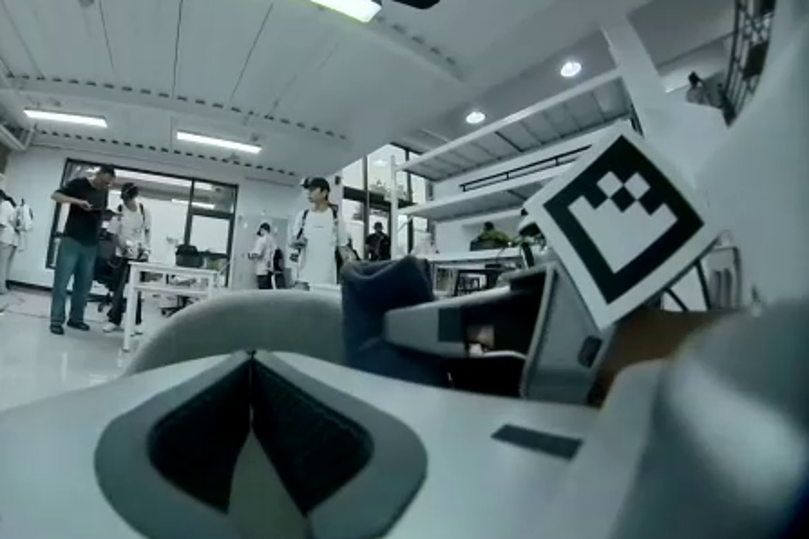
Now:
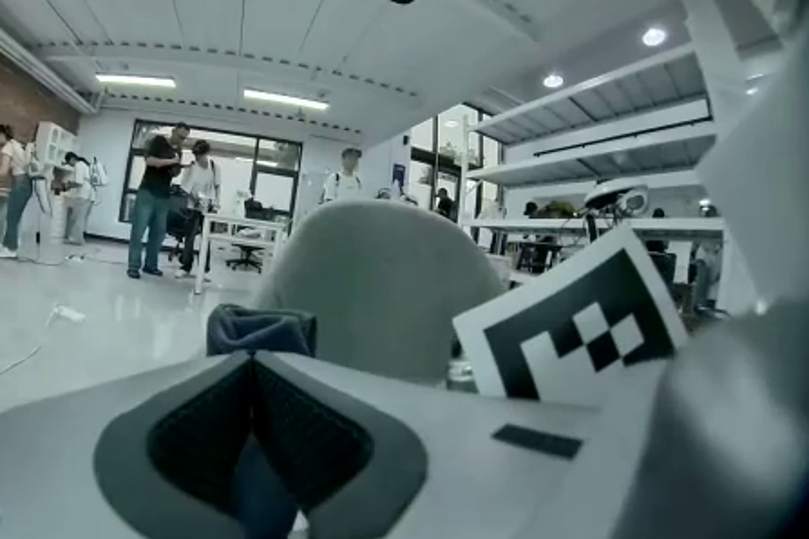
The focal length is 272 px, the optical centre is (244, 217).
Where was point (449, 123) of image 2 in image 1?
[378, 163]
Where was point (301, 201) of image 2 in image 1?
[237, 244]
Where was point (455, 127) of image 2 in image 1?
[383, 166]
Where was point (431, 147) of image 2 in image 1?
[362, 185]
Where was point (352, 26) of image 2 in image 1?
[283, 70]
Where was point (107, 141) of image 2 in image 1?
[35, 181]
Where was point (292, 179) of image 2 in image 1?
[228, 222]
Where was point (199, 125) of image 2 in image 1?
[132, 166]
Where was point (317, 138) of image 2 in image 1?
[252, 180]
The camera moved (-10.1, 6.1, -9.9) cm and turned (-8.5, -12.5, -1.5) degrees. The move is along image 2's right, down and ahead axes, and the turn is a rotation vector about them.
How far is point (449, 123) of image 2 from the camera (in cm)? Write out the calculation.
Same point in image 1: (378, 163)
Lens distortion: too large to triangulate
Depth ≈ 524.6 cm
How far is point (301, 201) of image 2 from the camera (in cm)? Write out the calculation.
Same point in image 1: (237, 244)
Lens distortion: small
With the camera's turn undone = (237, 244) rotated by (8.5, 12.5, 1.5) degrees = (297, 204)
Disparity in x = 297 − 301 = -4 px, too small to triangulate
Depth ≈ 518.3 cm
